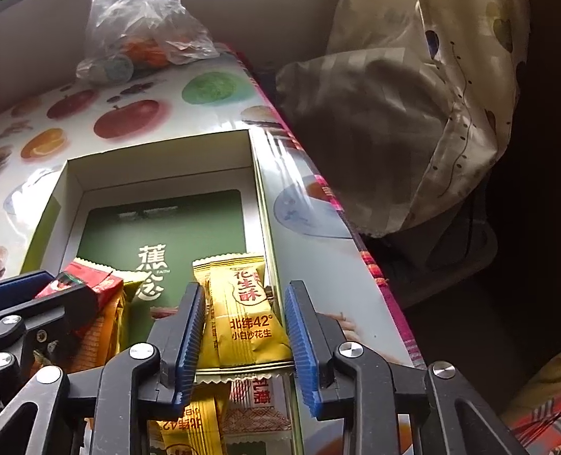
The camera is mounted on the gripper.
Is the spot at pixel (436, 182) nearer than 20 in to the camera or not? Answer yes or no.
yes

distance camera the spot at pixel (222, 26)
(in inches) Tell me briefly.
Around 19.3 in.

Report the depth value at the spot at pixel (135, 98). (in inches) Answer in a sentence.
The camera is 13.6 in from the spot at pixel (135, 98).

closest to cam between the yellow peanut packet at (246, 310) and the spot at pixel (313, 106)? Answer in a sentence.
The yellow peanut packet at (246, 310) sits closer.

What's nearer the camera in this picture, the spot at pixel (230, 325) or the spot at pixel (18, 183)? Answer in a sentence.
That's the spot at pixel (230, 325).

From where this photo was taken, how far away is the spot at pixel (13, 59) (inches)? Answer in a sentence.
The depth is 14.4 in.

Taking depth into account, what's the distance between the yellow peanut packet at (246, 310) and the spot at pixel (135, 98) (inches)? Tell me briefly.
Around 13.6 in.

